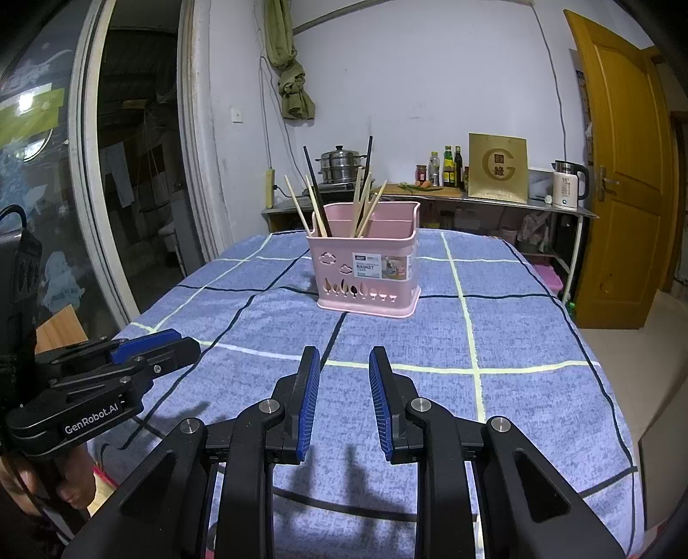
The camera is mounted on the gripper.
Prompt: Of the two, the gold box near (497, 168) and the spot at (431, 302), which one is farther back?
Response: The gold box near (497, 168)

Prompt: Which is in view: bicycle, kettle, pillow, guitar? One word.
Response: Kettle

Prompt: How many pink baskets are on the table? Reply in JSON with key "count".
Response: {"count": 1}

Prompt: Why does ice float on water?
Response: Ice floats because it is less dense than liquid water.

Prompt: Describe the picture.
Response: Black gripper jaws with blue pads reach over a table with a blue checked cloth, where a pink holder contains several sticks, with a cluttered counter and an open wooden door behind.

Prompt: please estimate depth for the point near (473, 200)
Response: 1046 millimetres

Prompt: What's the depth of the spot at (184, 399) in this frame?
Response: 244 millimetres

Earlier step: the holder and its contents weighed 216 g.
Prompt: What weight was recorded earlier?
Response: The recorded weight was 216 g.

